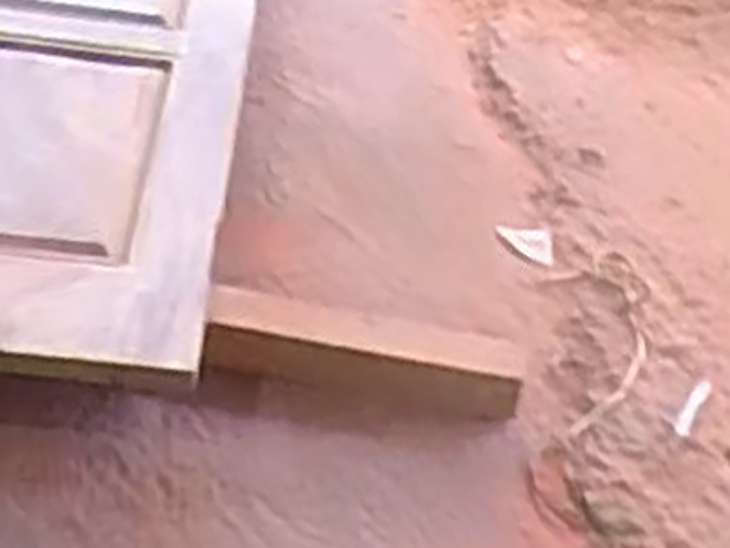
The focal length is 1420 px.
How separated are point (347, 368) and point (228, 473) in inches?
7.61

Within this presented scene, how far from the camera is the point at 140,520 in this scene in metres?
1.610

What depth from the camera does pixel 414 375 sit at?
1712 mm

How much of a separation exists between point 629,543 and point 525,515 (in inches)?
4.68

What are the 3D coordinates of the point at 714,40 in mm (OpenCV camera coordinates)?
(556, -373, 2276)

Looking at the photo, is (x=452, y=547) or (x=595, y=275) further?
(x=595, y=275)

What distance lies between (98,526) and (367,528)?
301mm

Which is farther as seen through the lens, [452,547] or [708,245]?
[708,245]

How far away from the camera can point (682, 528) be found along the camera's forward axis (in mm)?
1623

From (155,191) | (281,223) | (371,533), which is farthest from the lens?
(281,223)

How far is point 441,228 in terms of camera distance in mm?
1959

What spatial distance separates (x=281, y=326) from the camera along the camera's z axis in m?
1.702

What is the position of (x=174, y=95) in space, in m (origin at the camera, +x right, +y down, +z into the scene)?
(-0.270, -0.252, 1.989)

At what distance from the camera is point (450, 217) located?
1961 millimetres

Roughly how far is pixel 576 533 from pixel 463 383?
8.56 inches

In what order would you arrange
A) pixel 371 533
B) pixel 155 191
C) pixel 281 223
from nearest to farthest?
pixel 371 533, pixel 155 191, pixel 281 223

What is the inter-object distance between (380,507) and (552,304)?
389 millimetres

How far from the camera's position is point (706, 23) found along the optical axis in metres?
2.298

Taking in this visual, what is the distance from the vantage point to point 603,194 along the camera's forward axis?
2.011 metres

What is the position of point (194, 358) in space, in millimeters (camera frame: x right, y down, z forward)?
(-194, 96, 1619)

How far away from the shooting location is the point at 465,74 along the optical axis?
216.1 centimetres

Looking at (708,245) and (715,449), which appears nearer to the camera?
(715,449)

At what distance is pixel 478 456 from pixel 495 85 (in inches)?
26.91
